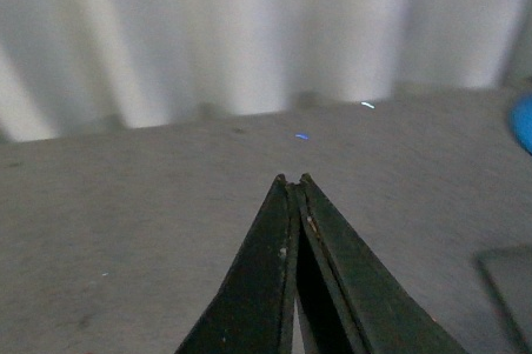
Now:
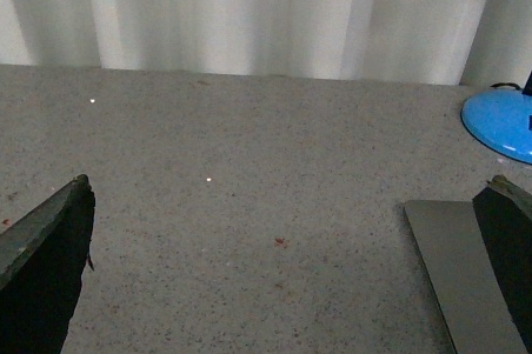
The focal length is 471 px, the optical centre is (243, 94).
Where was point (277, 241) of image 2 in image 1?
hidden
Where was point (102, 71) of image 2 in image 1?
[130, 132]
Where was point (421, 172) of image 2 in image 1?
[487, 209]
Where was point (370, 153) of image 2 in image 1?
[430, 194]
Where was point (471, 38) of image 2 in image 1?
[508, 39]
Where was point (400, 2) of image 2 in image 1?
[429, 9]
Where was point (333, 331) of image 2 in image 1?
out of view
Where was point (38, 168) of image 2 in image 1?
[99, 279]
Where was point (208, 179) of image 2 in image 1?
hidden
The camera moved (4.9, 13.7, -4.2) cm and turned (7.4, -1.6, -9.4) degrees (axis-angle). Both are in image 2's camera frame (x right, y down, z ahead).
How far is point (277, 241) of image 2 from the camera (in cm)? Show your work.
Same point in image 1: hidden, so can't triangulate
Estimated depth: about 40.5 cm
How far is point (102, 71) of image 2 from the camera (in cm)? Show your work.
Same point in image 1: (130, 132)
Lens distortion: small
Without the rotation = (130, 132) rotated by (-7.4, 1.6, 9.4) degrees = (132, 175)
Shift in y = 175 - 71 = 104 px
Pixels from centre = 175 - 94 = 81 px
Depth = (focal length * move down - pixels from centre * move ahead) / shift = (471 * 13.7 - 81 * (-4.2)) / 104 = (6452.7 - (-340.2)) / 104 = 6792.9 / 104 = 65.3 cm
